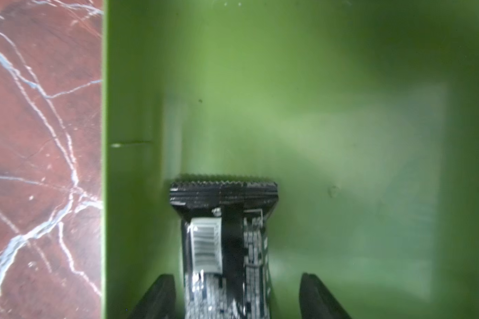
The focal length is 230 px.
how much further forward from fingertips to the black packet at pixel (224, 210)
0.027 meters
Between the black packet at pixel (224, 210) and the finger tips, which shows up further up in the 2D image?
the black packet at pixel (224, 210)
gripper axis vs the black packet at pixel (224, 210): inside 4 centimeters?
yes
